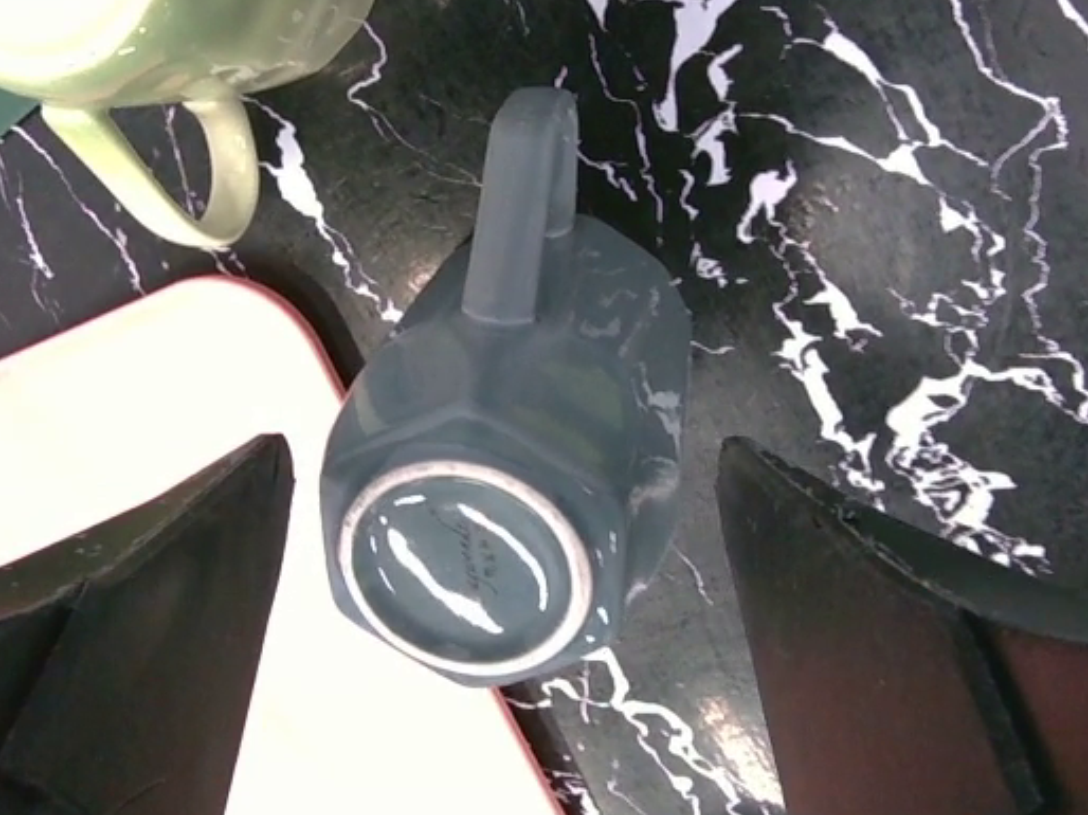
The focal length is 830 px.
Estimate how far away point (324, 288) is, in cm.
26.0
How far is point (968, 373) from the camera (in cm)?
23.1
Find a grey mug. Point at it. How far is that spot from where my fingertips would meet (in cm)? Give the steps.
Where the fingertips would meet: at (502, 456), depth ≈ 14.9 cm
Grey mug: at (504, 466), depth ≈ 14.2 cm
Forward = object depth − fingertip depth = 14.2 − 14.9 = -0.7 cm
Right of the fingertips ≈ 0.1 cm
Down from the fingertips ≈ 0.1 cm
Straight-line distance = √(forward² + right² + down²) = √((-0.7)² + 0.1² + 0.1²) = 0.7 cm
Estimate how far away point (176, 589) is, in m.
0.10
